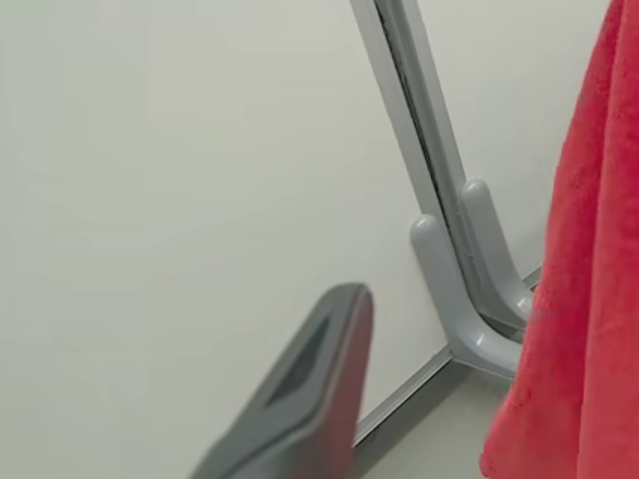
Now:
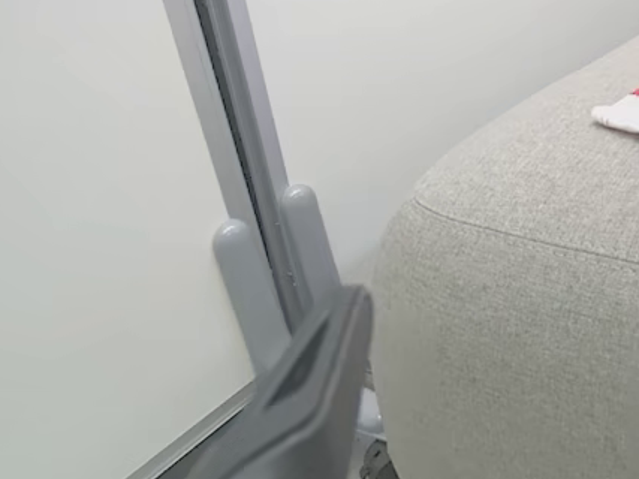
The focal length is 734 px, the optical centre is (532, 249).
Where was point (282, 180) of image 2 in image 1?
[460, 178]
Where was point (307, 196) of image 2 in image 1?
[481, 189]
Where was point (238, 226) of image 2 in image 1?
[429, 220]
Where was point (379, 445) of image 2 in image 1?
hidden
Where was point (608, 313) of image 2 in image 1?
out of view
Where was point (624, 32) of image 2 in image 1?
out of view
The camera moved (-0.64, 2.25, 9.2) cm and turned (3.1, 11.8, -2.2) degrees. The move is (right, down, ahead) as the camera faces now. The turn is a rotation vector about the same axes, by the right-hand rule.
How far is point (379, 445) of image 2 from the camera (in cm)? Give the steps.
In image 1: hidden, so can't triangulate
Estimated depth ≈ 66.9 cm
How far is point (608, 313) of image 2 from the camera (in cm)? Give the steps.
In image 1: out of view, so can't triangulate
Estimated depth ≈ 35.5 cm
